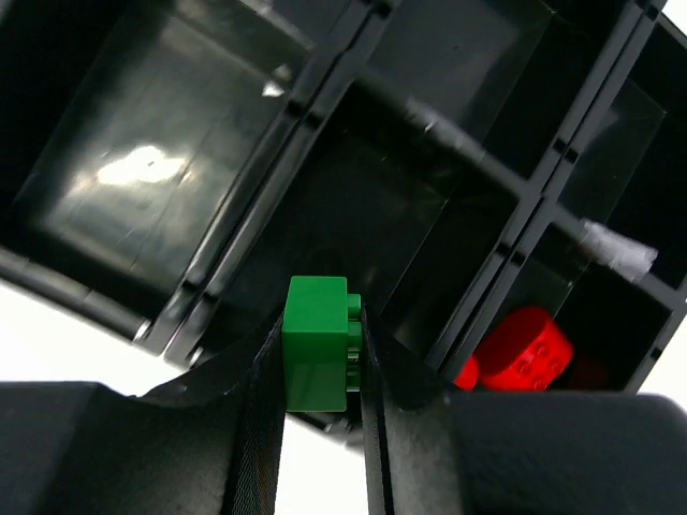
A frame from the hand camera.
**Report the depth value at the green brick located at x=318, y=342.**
12.1 cm.

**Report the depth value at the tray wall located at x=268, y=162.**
18.0 cm.

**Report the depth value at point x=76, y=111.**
23.0 cm.

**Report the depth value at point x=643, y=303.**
24.7 cm.

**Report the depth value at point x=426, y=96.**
27.6 cm.

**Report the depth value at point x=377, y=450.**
7.9 cm.

